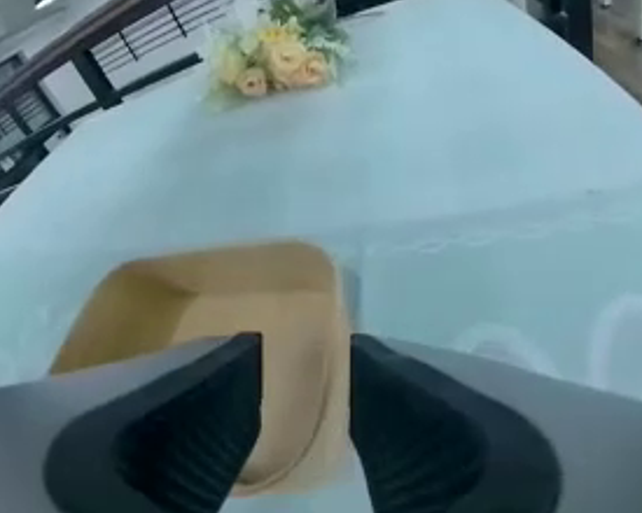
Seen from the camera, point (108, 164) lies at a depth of 48.1 centimetres.
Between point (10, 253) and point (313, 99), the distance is 47.9 centimetres.
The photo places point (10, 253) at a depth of 41.2 centimetres.
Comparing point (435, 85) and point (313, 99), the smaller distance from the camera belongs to point (435, 85).
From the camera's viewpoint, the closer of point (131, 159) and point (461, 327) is point (461, 327).
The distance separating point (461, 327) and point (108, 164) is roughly 53.2 centimetres.
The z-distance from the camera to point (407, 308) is 18.3 centimetres.
